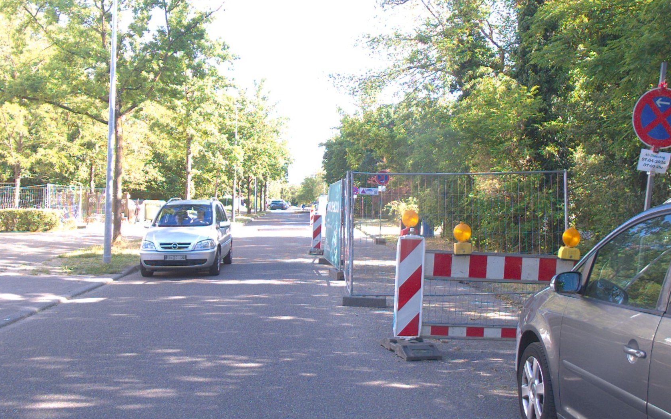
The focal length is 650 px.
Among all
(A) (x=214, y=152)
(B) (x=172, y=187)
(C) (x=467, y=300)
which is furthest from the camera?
(B) (x=172, y=187)

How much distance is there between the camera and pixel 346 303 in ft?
32.7

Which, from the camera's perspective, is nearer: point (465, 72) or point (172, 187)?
point (465, 72)

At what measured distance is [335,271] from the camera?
1381cm

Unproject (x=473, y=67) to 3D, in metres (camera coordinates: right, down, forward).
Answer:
(4.32, -4.22, 20.16)

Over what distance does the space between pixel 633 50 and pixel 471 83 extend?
11.9 metres

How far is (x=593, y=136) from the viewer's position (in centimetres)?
1180

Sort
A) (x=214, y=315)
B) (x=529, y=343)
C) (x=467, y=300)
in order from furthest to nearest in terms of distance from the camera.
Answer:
(x=467, y=300), (x=214, y=315), (x=529, y=343)

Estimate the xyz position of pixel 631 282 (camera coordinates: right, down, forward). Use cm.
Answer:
(161, 38, 353)

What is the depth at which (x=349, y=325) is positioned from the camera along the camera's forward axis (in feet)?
27.4

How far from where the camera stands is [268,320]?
28.2 feet

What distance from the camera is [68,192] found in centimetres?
4115

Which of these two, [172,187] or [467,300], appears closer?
[467,300]

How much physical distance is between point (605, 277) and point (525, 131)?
12.1 metres

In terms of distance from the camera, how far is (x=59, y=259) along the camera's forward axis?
16.5 m

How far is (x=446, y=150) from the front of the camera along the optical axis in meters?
18.1

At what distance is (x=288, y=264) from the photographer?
16.4 m

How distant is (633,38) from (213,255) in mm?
9454

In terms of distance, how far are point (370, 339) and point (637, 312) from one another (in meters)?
4.42

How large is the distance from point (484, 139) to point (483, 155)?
0.95 meters

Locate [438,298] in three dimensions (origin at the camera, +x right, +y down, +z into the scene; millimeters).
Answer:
(1741, 1436, 10989)

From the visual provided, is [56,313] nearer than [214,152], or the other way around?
[56,313]

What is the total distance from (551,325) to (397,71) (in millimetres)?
20895
